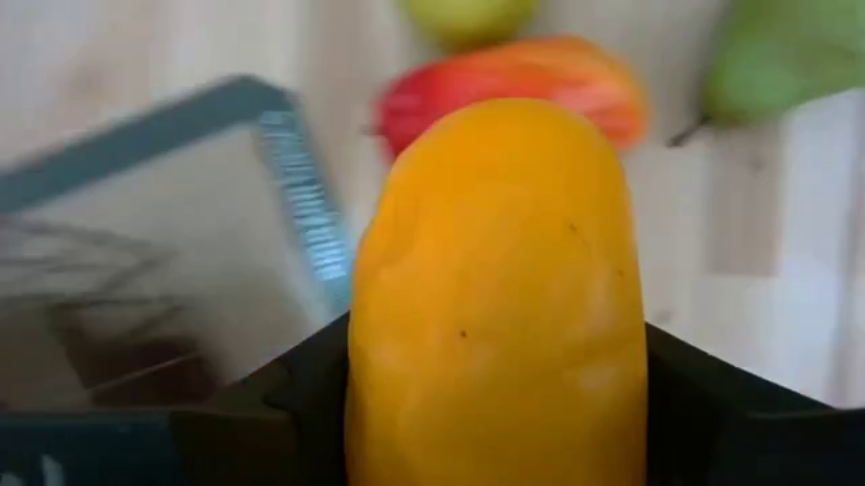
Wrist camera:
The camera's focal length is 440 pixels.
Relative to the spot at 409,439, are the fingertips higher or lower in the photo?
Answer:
In the photo, the fingertips appear higher than the spot at 409,439.
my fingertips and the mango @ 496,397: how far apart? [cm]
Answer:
The mango @ 496,397 is 4.6 cm away.
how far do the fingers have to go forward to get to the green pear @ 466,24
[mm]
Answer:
Estimated 108 mm.
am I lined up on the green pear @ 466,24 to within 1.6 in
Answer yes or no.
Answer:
No.
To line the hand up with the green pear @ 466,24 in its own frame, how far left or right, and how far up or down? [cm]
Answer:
Go 0.2 cm to the right and 8.1 cm up.
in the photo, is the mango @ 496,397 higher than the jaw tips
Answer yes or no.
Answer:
No.
